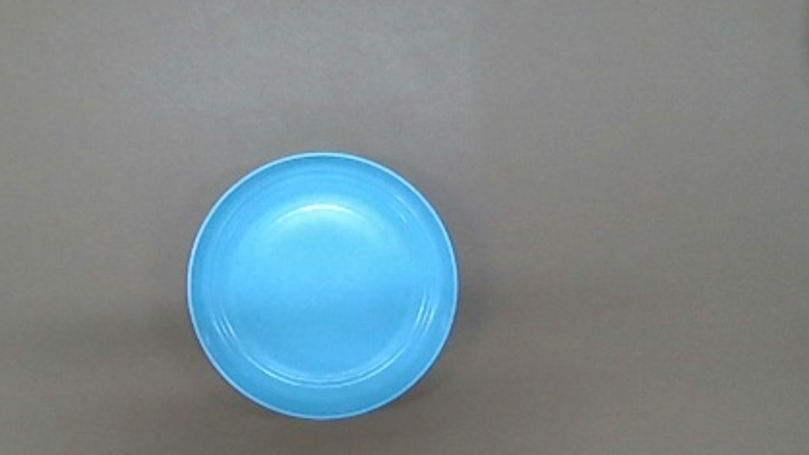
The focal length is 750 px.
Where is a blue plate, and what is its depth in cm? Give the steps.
Location: (324, 273)
Opposite edges: (188, 285), (455, 285)
Apparent size = 455 − 188 = 267 px
True size ≈ 19.6 cm
Distance from the camera = focal length × true size / apparent size = 750 × 19.6 / 267 = 55.1 cm
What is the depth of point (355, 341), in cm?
56.9
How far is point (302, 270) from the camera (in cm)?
56.5
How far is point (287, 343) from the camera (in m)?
0.570
